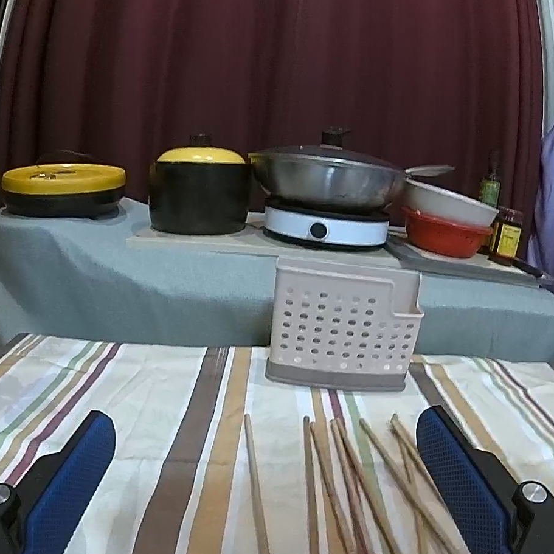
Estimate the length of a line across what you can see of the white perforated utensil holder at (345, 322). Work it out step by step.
Real span ≈ 18.0 cm
Edges: (273, 319), (417, 334)
Span in pixels = √((417 − 273)² + (334 − 319)²) = 145 px
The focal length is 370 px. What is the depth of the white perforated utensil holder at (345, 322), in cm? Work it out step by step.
Distance from the camera = focal length × real span ÷ span in pixels = 370 × 18.0 ÷ 145 = 45.9 cm
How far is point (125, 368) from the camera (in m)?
0.454
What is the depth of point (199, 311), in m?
0.592
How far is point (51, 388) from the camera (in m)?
0.387
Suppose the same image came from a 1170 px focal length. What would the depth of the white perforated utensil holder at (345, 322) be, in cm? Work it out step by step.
Distance from the camera = focal length × real span ÷ span in pixels = 1170 × 18.0 ÷ 145 = 145.2 cm
